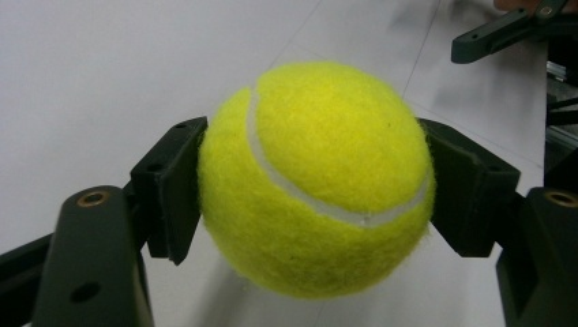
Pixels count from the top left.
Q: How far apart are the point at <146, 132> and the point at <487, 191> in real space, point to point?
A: About 161 millimetres.
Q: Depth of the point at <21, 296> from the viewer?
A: Somewhere near 61 millimetres.
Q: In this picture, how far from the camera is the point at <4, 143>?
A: It's about 150 millimetres away.
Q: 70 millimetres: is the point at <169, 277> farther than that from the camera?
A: yes
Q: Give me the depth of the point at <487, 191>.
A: The point at <487, 191> sits about 73 millimetres away.
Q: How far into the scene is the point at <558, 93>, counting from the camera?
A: The depth is 1295 millimetres.
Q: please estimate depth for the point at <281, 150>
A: About 56 millimetres.
